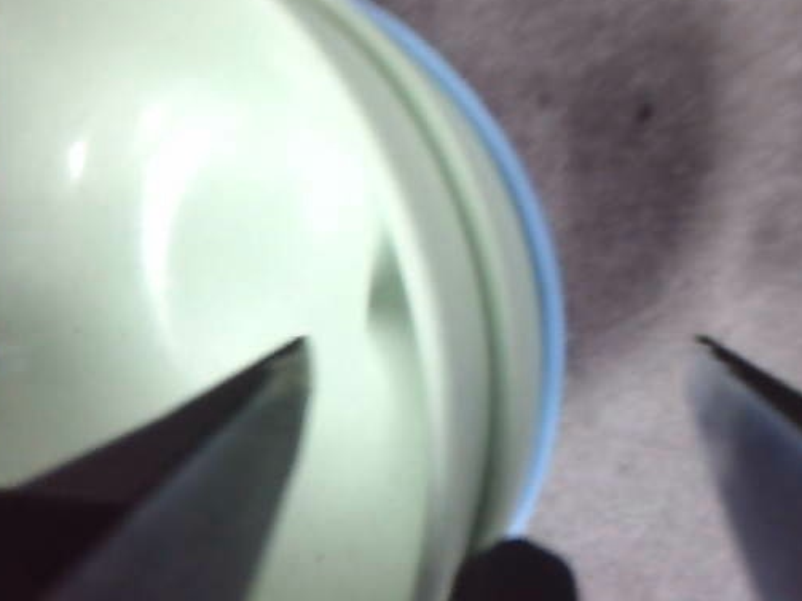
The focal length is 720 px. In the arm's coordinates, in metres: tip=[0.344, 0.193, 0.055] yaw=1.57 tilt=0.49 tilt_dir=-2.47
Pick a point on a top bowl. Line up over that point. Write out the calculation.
Top bowl: pixel (158, 203)
Spot straight below the gripper: (556, 325)
Error right in the picture ~ -0.088 m
Error up in the picture ~ 0.028 m
Picture right, in the arm's axes = (cos(yaw), sin(yaw)) = (cos(1.57), sin(1.57)) = (0.001, 1.000)
Picture up, in the arm's axes = (-sin(yaw), cos(yaw)) = (-1.000, 0.001)
Move = error right * picture right + error up * picture up = -0.088 * (0.001, 1.000) + 0.028 * (-1.000, 0.001) = (-0.028, -0.088) m
Goal = tip + move = (0.344, 0.193) + (-0.028, -0.088) = (0.316, 0.105) m
Distance to move = sqrt((-0.028)**2 + (-0.088)**2) = 0.092 m
Lined up before the move (within 0.02 m)? 0.092 >= 0.02, so no
